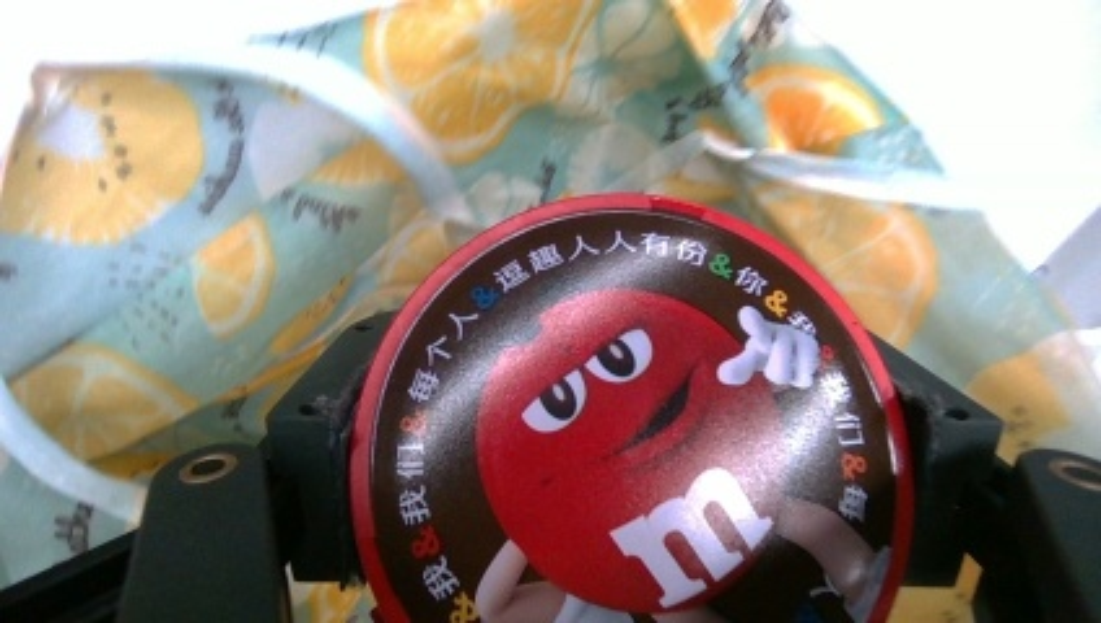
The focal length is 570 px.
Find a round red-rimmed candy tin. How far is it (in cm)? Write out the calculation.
Location: (629, 445)
Edge pixels: (358, 410), (896, 406)
Size in pixels = √((896 − 358)² + (410 − 406)²) = 538 px
Real size ≈ 6.7 cm
Depth = focal length × real size / size in pixels = 570 × 6.7 / 538 = 7.1 cm
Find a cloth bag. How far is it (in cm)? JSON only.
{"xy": [250, 183], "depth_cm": 13.4}
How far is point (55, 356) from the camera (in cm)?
11.5
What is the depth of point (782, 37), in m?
0.133
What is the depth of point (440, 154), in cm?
11.4
